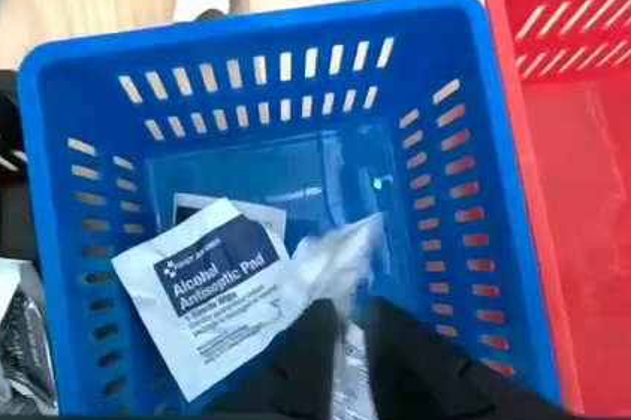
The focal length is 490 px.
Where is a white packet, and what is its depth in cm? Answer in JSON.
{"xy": [199, 275], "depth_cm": 14.3}
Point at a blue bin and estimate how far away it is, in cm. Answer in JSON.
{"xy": [319, 111], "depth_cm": 15.7}
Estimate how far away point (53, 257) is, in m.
0.11
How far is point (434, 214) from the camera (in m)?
0.15
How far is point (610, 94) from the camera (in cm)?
17.7
